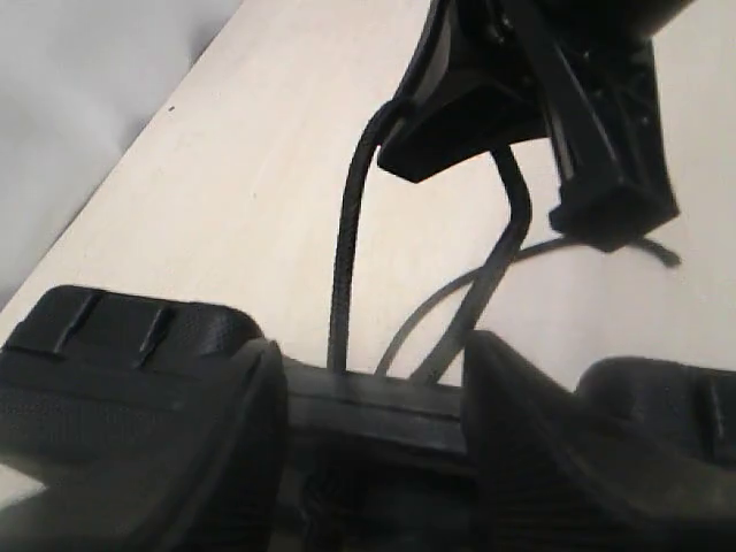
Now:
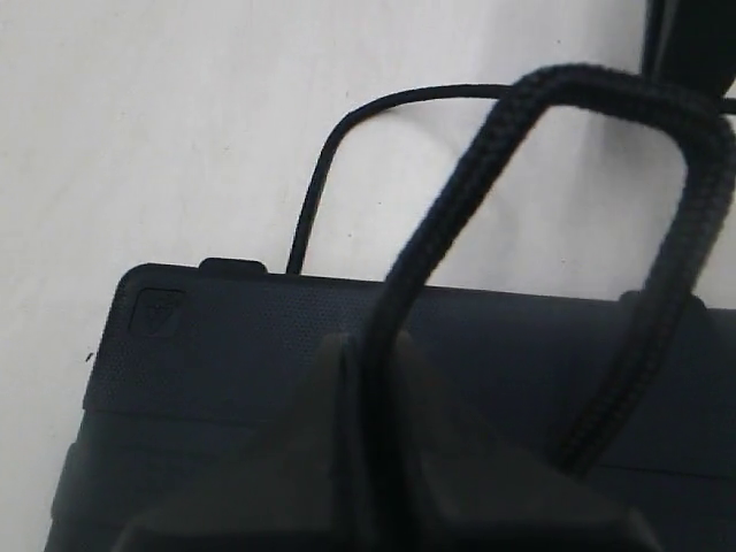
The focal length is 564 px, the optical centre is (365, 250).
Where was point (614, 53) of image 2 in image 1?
[600, 306]
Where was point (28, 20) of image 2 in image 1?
[154, 236]
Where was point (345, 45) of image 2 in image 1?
[387, 278]
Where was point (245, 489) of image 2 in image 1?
on the gripper
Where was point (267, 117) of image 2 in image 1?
[321, 331]
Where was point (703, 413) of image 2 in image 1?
out of view
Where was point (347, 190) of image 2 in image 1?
hidden
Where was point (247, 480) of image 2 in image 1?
on the gripper
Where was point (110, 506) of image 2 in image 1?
out of view
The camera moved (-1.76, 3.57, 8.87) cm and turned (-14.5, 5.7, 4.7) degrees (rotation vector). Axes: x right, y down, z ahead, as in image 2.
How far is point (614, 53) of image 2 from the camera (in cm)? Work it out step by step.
In image 1: (600, 306)
Lens distortion: small
Corrected for the turn = (600, 306) rotated by (14.5, -5.7, -4.7) degrees = (536, 146)
Disparity in y = 146 - 53 = 93 px
Pixels from centre = 146 - 250 = -104 px
Depth = (focal length * move down - pixels from centre * move ahead) / disparity = (564 * 3.57 - (-104) * 8.87) / 93 = (2013.48 - (-922.48)) / 93 = 2935.96 / 93 = 31.6 cm
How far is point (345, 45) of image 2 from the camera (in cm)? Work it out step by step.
In image 1: (387, 278)
Lens distortion: small
Corrected for the turn = (387, 278) rotated by (14.5, -5.7, -4.7) degrees = (327, 134)
Disparity in y = 134 - 45 = 89 px
Pixels from centre = 134 - 250 = -116 px
Depth = (focal length * move down - pixels from centre * move ahead) / disparity = (564 * 3.57 - (-116) * 8.87) / 89 = (2013.48 - (-1028.92)) / 89 = 3042.4 / 89 = 34.2 cm
